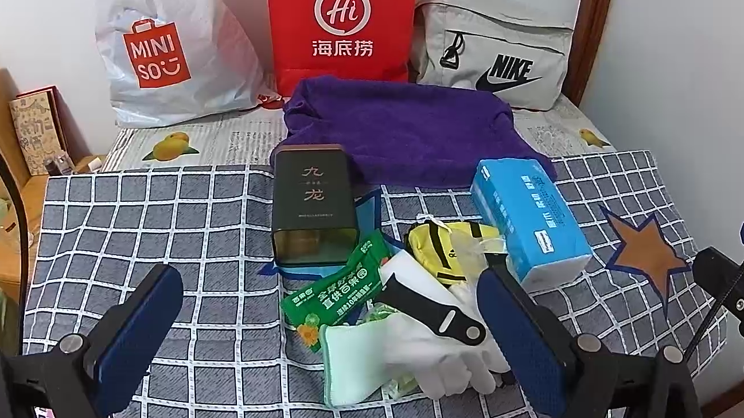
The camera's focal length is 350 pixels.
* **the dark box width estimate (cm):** 8
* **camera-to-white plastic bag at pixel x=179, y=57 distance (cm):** 44
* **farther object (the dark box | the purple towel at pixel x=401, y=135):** purple towel
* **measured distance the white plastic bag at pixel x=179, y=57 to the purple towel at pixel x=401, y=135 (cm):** 34
